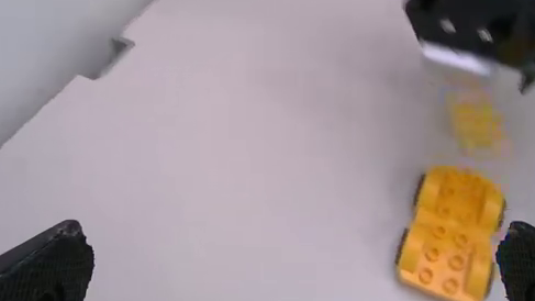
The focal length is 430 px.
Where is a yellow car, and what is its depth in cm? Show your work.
Position in the image: (446, 252)
Endpoints: (435, 296), (474, 171)
Span in the image = √((474 - 435)² + (296 - 171)²) = 131 px
True span ≈ 9.6 cm
Depth = focal length · true span / span in the image = 430 · 9.6 / 131 = 31.5 cm
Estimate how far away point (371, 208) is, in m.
0.34
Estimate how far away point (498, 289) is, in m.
0.29
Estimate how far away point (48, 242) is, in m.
0.08
